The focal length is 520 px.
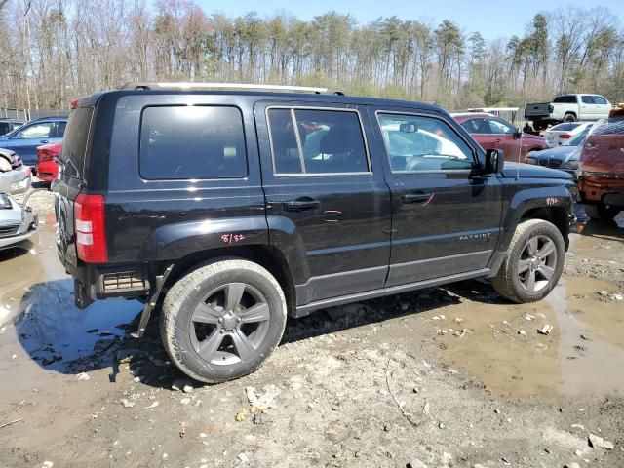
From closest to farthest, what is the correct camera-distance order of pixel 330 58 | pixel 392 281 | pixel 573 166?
pixel 392 281
pixel 573 166
pixel 330 58

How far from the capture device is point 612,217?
912 centimetres

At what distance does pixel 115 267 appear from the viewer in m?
3.19

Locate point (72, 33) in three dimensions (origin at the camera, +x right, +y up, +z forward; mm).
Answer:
(-18518, 15501, 39906)

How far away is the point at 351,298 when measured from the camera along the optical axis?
3967 millimetres

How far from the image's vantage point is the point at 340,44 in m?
57.7

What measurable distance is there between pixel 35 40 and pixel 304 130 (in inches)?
1737

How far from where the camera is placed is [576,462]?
2762 millimetres

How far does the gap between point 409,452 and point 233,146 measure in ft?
7.12

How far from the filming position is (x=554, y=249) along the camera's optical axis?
5.12 metres

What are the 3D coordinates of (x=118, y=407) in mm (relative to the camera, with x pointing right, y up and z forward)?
(-1238, -1107, 3301)

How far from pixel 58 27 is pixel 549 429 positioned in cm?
4558

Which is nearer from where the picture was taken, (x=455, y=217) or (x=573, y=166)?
(x=455, y=217)

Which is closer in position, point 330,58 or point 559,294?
point 559,294

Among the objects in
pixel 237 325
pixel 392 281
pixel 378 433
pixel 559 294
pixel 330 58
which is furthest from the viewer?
pixel 330 58

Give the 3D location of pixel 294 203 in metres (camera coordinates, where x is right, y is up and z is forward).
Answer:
(-0.12, 0.21, 3.54)

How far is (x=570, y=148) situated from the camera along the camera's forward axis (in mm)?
12180

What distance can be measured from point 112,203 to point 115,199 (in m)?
0.03

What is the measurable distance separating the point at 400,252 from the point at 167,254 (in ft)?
6.02

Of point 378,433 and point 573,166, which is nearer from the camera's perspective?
point 378,433

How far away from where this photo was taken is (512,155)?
46.3 ft

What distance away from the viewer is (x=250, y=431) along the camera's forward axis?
3.03 meters

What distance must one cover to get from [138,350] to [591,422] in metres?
3.21
